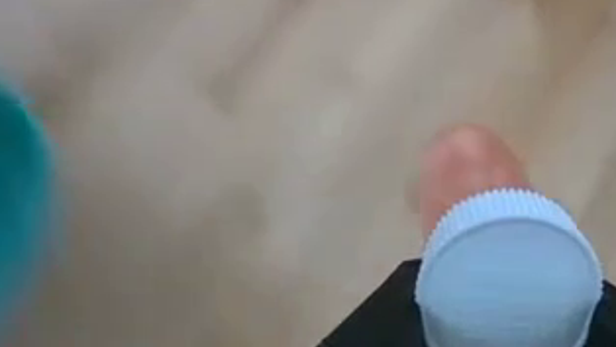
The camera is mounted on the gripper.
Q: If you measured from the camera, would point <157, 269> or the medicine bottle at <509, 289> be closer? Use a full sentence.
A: Of point <157, 269> and the medicine bottle at <509, 289>, the lower depth value goes to the medicine bottle at <509, 289>.
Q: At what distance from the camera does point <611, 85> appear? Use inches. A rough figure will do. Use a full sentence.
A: From where the picture was taken, point <611, 85> is about 13 in away.
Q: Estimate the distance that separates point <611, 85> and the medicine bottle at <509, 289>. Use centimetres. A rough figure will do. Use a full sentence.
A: The segment joining point <611, 85> and the medicine bottle at <509, 289> has a length of 29 cm.
